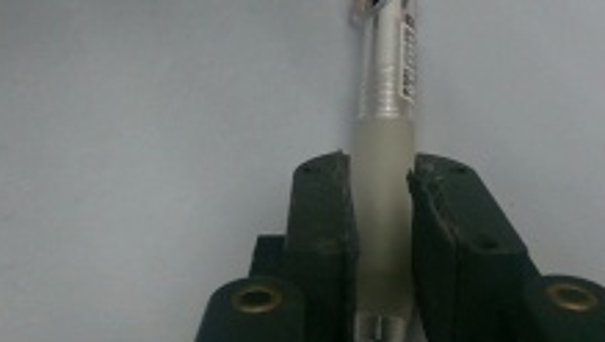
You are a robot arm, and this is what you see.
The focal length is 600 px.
> How far is the pen at <388, 48> from point <161, 277>? Give it in millimeters. Just the number.
59
> What's the as-the-crow-flies distance from point <92, 122> to point <393, 17>? Give it in millimeters. Just the number.
66
> At what distance from the camera does point <504, 133> appear? Give it in millimeters. Just the number.
121
> What is the distance between the camera and the pen at <388, 48>? Give it in millimeters. Just the number.
109
> From where this photo was taken, how far away is point <161, 277>? Give it in millimeters. Just the number.
109
> Under 220 mm from the camera, point <393, 17>?
yep
